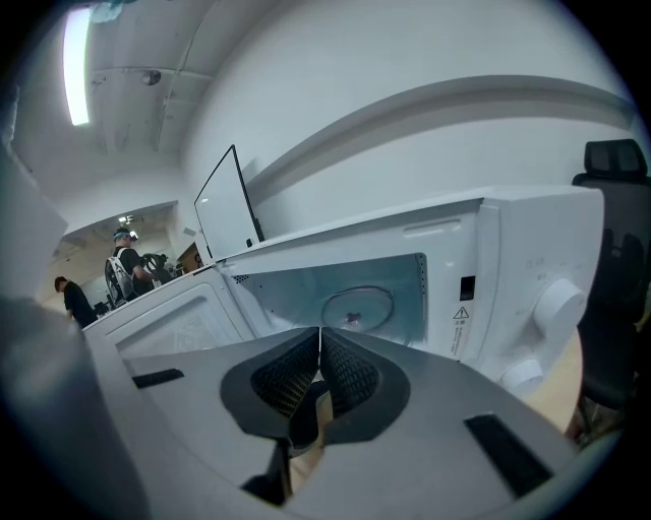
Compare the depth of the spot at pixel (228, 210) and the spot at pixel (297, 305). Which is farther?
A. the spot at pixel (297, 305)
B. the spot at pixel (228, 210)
B.
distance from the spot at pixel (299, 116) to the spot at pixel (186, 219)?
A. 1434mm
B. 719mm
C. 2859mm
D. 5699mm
C.
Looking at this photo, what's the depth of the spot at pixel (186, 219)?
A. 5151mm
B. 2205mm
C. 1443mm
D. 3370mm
B.
